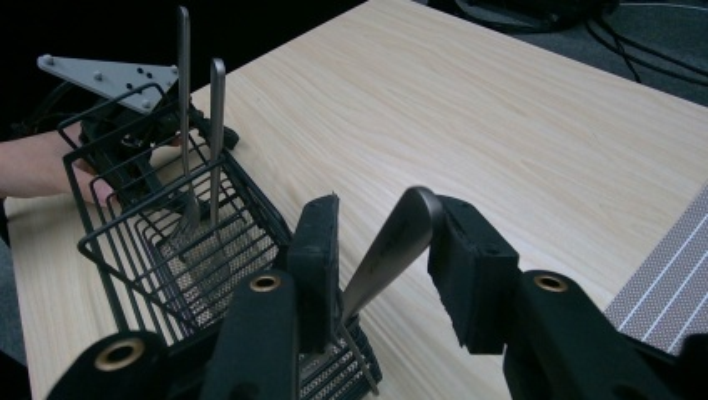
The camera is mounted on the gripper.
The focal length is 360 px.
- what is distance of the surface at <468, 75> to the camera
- Roughly 16.7 in
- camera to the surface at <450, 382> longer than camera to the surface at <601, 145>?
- No
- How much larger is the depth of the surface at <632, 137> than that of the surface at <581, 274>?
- Roughly 2.8 in
